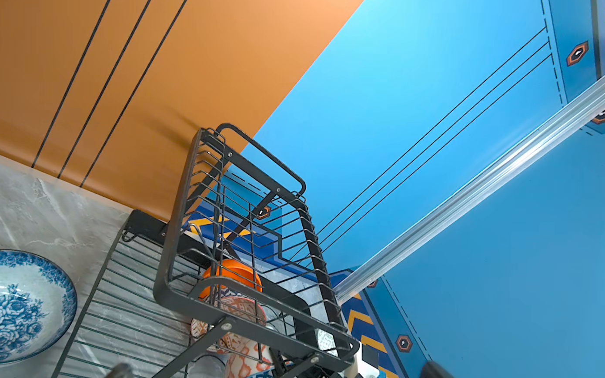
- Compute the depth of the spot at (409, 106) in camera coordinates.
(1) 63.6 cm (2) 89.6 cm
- (1) 63.6 cm
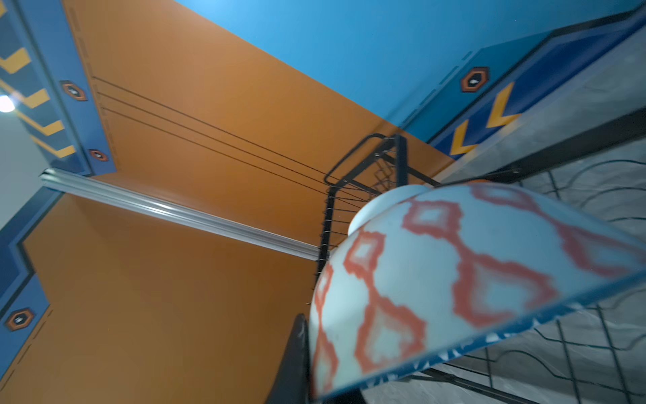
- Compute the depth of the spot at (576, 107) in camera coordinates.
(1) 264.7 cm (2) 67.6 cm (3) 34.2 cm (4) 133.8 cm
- (3) 34.2 cm
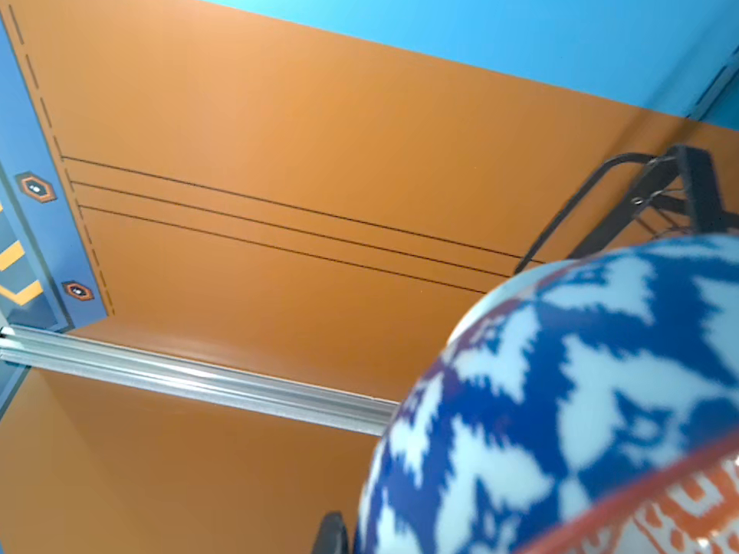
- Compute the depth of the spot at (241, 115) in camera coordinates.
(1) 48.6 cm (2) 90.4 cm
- (1) 48.6 cm
